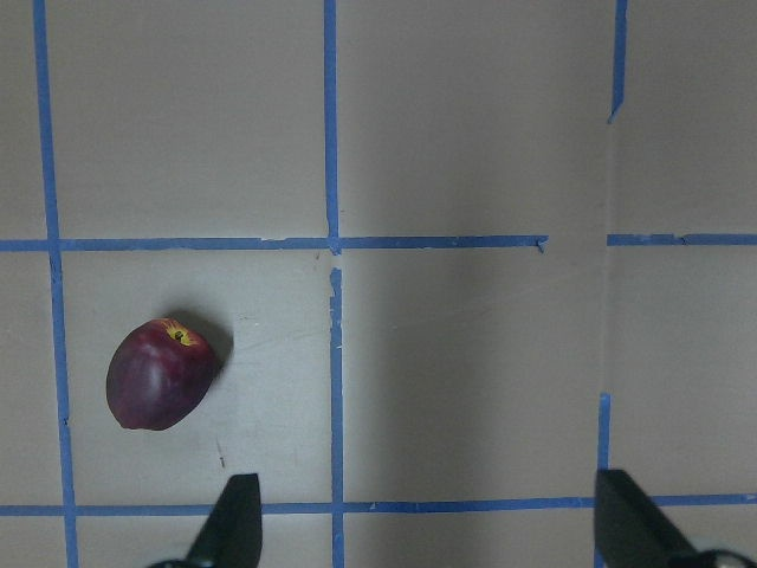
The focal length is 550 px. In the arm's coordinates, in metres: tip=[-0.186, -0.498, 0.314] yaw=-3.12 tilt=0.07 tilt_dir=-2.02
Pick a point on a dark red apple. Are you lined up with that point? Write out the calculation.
Dark red apple: at (160, 373)
Where the gripper would land: (388, 332)
Offset right in the picture ≈ -0.174 m
Offset up in the picture ≈ -0.019 m
Picture right, in the arm's axes = (cos(yaw), sin(yaw)) = (cos(-3.12), sin(-3.12)) = (-1.000, -0.022)
Picture up, in the arm's axes = (-sin(yaw), cos(yaw)) = (0.022, -1.000)
Move = offset right × picture right + offset up × picture up = -0.174 × (-1.000, -0.022) + (-0.019) × (0.022, -1.000) = (0.174, 0.023) m
New position = tip + move = (-0.186, -0.498) + (0.174, 0.023) = (-0.012, -0.475) m
Distance to move = √(0.174² + 0.023²) = 0.176 m
Lined up (within 0.02 m)? 0.176 ≥ 0.02, so no
